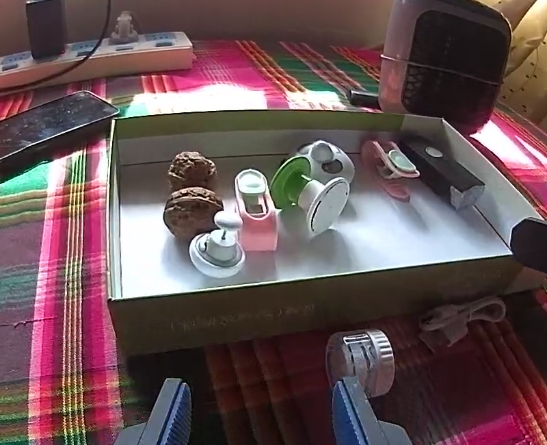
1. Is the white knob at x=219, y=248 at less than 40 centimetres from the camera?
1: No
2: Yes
2: Yes
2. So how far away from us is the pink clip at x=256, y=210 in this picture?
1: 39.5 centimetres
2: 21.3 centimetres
2: 21.3 centimetres
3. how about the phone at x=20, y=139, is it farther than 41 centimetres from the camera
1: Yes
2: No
2: No
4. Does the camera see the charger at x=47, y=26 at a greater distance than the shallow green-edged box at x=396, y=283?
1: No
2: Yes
2: Yes
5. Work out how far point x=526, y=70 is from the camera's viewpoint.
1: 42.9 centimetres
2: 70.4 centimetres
2: 70.4 centimetres
